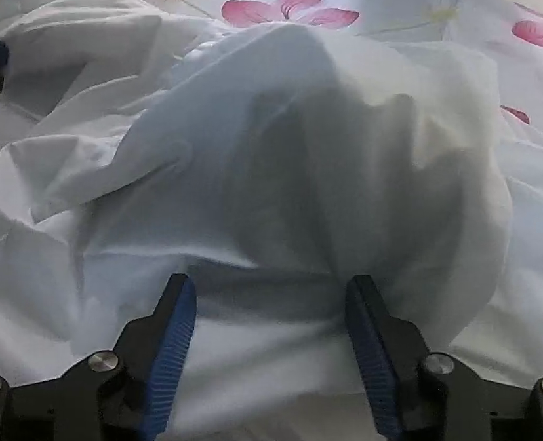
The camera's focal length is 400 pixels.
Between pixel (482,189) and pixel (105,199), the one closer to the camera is pixel (482,189).
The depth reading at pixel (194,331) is 113 millimetres.
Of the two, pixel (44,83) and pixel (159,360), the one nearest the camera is pixel (159,360).
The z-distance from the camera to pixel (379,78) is 118 millimetres.
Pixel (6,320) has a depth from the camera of 108 millimetres.
